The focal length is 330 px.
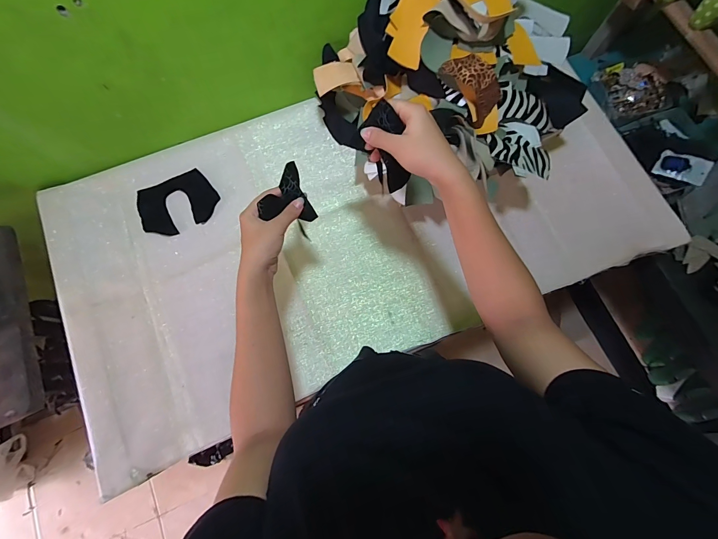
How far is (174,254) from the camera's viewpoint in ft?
2.176

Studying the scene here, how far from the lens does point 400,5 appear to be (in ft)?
1.711

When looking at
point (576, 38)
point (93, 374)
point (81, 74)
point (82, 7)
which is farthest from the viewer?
point (576, 38)

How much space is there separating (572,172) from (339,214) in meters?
0.506

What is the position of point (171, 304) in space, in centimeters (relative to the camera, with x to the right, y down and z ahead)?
(-36.3, 6.8, 64.1)

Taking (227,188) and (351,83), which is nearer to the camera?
(351,83)

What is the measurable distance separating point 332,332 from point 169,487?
110.3 cm

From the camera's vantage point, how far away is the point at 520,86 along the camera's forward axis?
572 mm

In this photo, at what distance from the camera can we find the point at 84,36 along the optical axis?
0.483 m

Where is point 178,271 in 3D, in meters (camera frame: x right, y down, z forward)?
(-0.359, 0.003, 0.658)

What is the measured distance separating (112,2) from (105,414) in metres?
0.652

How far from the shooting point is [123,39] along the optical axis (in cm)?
50.1

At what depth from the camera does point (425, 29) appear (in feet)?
1.716

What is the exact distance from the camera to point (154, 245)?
26.24 inches

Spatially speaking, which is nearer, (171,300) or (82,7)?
(82,7)

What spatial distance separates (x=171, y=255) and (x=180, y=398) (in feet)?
0.902

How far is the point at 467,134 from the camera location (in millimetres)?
502

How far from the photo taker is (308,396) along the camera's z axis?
0.589 meters

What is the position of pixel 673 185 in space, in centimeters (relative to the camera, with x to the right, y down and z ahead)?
(74.3, -19.9, 78.1)

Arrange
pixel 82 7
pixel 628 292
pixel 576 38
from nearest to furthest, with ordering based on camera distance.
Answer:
pixel 82 7, pixel 576 38, pixel 628 292

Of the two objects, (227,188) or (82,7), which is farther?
(227,188)

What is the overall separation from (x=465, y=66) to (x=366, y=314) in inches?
17.53

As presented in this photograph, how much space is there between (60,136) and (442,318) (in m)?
0.791
